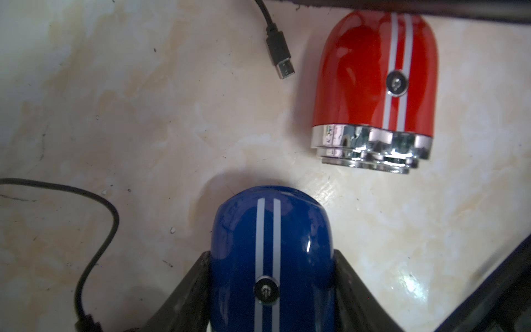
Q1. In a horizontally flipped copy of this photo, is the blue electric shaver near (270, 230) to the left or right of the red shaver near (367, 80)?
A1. right

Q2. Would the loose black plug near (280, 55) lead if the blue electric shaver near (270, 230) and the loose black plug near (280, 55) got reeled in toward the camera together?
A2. no

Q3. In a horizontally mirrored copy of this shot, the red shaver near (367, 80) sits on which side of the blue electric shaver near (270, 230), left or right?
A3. left

